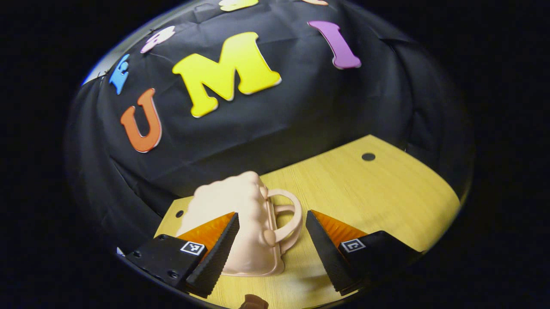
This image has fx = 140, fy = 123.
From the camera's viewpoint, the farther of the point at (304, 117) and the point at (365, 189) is the point at (304, 117).
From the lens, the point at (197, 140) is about 44 cm away.
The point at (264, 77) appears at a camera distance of 37 cm.
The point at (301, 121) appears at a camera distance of 44 cm.
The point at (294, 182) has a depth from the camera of 43 cm.
